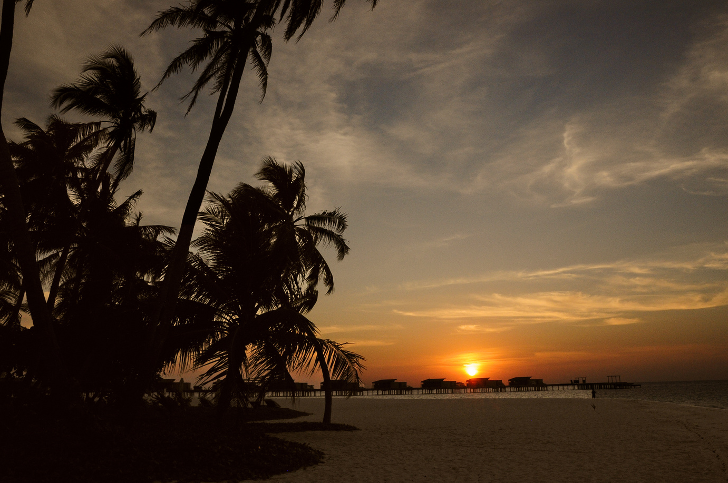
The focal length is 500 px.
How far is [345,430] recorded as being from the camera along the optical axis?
1822 cm

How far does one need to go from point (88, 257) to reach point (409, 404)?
28.6 meters

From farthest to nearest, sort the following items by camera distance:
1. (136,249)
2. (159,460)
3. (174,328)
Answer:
(136,249) > (174,328) > (159,460)

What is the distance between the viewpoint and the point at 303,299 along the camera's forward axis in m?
17.9

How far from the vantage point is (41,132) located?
18.5 meters

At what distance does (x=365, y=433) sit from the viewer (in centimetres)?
1770

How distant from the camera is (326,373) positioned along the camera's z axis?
1691 cm

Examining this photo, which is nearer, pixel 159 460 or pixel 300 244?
pixel 159 460

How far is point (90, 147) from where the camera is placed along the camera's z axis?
18992 mm

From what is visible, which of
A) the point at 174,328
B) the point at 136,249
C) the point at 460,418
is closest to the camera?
the point at 174,328

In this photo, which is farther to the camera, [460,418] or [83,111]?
[460,418]

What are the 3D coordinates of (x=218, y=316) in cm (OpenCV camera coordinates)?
(-408, 210, 1415)

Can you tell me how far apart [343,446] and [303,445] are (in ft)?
6.20

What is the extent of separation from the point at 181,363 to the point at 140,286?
14.3 feet

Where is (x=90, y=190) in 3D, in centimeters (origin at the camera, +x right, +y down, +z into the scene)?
(-914, -171, 1688)

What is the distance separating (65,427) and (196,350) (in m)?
3.92

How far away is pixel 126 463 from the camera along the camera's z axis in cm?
926

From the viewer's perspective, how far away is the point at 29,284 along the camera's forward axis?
10.3m

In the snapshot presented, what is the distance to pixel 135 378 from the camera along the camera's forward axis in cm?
1252

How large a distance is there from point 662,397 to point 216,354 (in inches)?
2946

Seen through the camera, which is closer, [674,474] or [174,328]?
[674,474]

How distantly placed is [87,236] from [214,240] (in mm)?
4979

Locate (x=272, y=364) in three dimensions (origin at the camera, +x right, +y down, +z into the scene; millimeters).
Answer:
(-2531, 3414, 13985)
